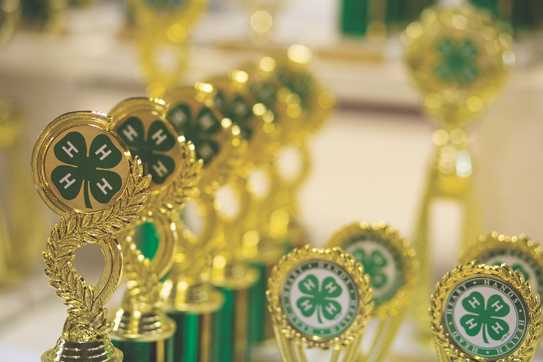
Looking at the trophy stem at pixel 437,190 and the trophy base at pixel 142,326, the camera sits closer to the trophy base.
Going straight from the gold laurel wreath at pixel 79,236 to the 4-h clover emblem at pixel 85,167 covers 0.04 m.
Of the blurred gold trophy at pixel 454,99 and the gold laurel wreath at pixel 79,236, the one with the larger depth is the blurred gold trophy.
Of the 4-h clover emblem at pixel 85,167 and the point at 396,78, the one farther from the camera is the point at 396,78.
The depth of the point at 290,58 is 0.90 m.
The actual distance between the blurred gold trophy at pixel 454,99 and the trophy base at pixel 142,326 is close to 0.33 m.
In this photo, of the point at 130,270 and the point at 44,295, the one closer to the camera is the point at 130,270.
